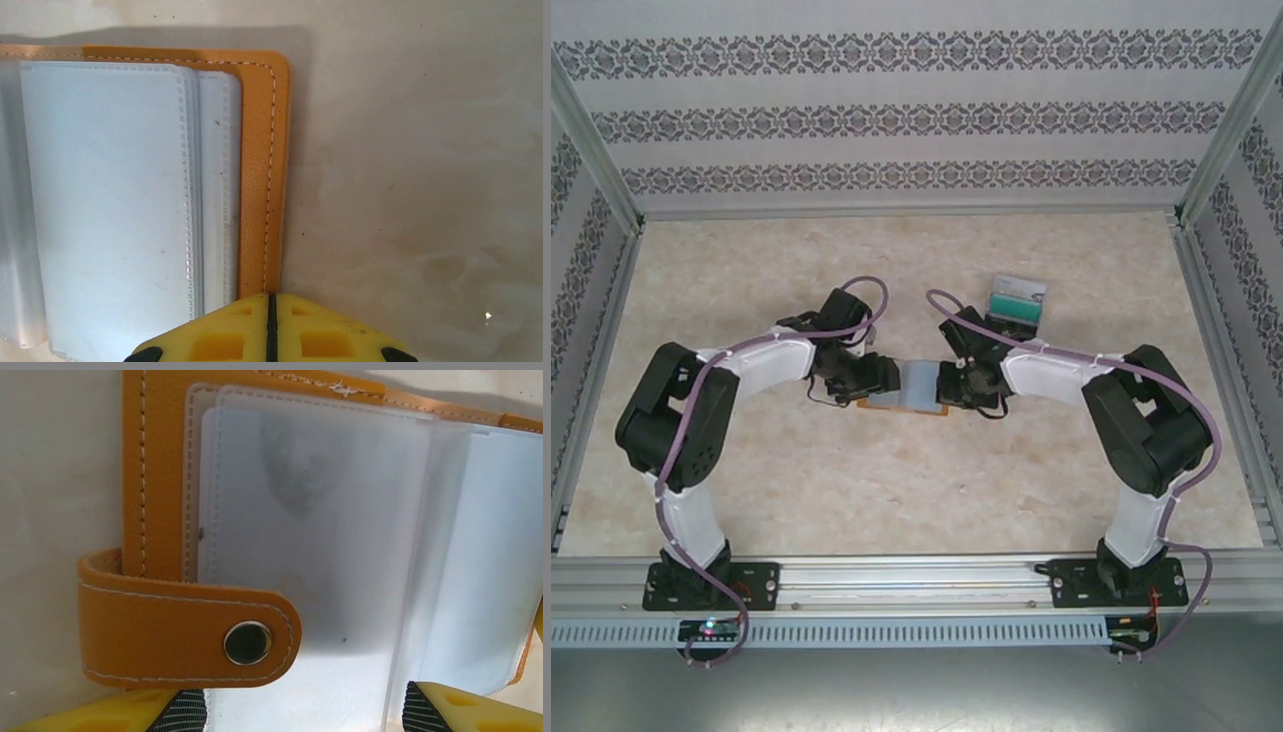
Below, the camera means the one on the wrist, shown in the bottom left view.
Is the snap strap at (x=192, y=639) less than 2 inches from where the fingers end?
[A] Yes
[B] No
A
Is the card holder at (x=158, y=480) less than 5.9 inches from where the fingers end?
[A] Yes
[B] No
A
